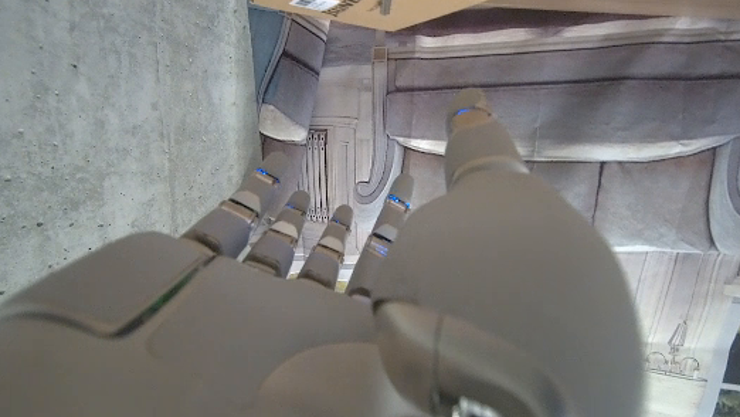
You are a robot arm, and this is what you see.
**Question:** Report the depth value at point column 691, row 128.
**Answer:** 51.0 centimetres

**Question:** Let me check the distance from point column 231, row 23 to point column 688, row 338.
**Answer:** 99.9 centimetres

**Question:** Estimate the real-world distance between point column 435, row 64 and point column 281, row 84.
**Answer:** 28.1 centimetres

**Question:** How much distance separates the camera from point column 281, row 84?
**Answer:** 56.2 centimetres

